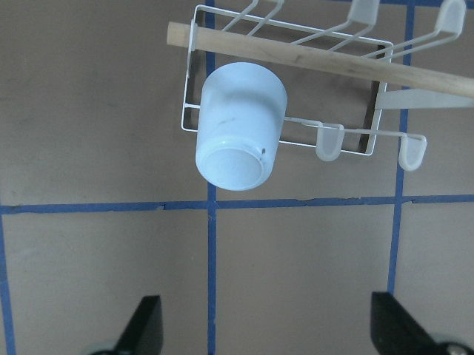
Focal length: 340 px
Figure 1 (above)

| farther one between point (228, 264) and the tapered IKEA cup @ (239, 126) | Point (228, 264) |
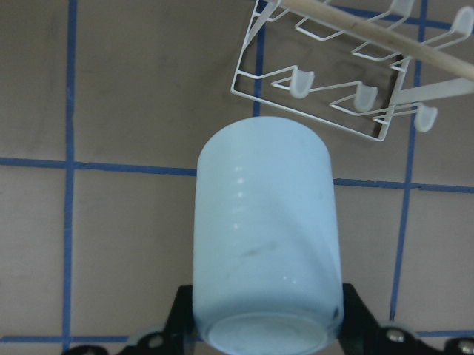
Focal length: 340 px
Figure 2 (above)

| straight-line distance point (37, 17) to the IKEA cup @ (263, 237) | 45 cm |
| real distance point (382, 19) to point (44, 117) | 47 cm |
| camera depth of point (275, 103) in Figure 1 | 27 cm |
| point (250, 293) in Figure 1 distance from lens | 44 cm |
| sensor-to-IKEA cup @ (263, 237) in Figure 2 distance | 13 cm |
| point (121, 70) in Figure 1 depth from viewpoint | 37 cm |
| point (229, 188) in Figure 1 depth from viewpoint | 27 cm |
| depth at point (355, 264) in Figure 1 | 45 cm |
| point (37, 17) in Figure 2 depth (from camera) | 42 cm |
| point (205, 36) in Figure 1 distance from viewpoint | 21 cm |
